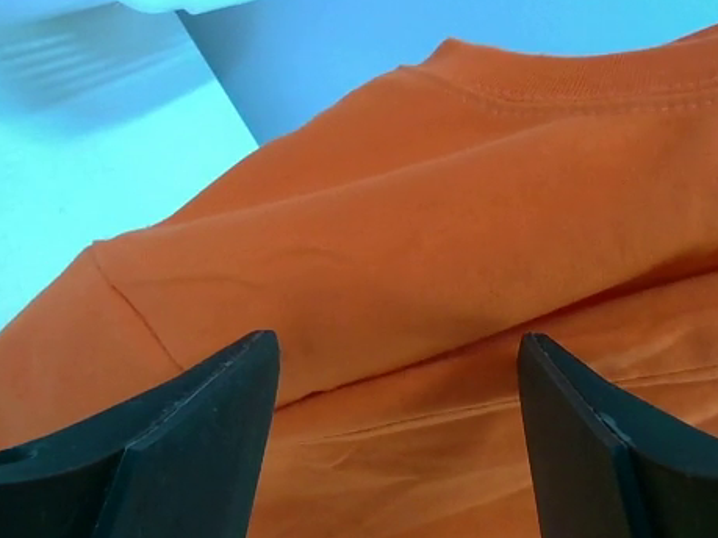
lateral correction for the cloth seen at x=696, y=208 = Right.
